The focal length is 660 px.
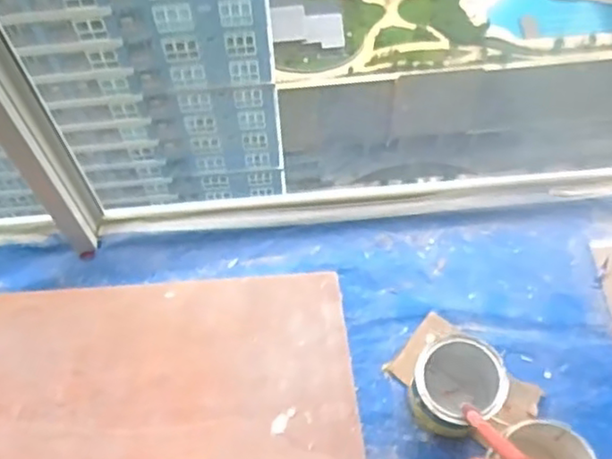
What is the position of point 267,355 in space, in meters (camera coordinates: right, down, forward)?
(-0.084, 0.272, 1.427)

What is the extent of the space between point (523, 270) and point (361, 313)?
0.40m

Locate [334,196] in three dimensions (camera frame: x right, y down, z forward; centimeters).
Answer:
(7.0, -8.3, 166.3)

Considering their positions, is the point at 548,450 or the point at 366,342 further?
the point at 366,342

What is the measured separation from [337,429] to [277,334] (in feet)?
0.79

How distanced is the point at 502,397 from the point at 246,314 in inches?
22.38

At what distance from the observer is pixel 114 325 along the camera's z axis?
4.639ft

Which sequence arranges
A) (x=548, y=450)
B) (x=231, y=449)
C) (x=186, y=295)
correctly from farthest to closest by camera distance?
(x=186, y=295) → (x=231, y=449) → (x=548, y=450)

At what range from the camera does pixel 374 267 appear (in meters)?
1.56

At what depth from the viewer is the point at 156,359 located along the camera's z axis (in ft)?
4.53

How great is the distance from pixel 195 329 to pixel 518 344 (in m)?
0.71

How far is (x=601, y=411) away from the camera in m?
1.39

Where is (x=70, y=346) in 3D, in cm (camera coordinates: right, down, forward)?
(-50.5, 25.1, 139.8)

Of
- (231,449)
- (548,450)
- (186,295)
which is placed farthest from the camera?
(186,295)

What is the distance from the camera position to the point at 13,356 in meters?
1.37

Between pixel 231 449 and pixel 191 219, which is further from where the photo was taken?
pixel 191 219

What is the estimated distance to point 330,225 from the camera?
159.5 cm

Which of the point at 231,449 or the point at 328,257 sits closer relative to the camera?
the point at 231,449

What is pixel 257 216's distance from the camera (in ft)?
5.18

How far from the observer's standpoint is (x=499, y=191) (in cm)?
162.7

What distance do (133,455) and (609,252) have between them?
1129 millimetres

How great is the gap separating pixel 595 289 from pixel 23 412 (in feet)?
4.14

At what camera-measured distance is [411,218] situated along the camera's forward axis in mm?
1610
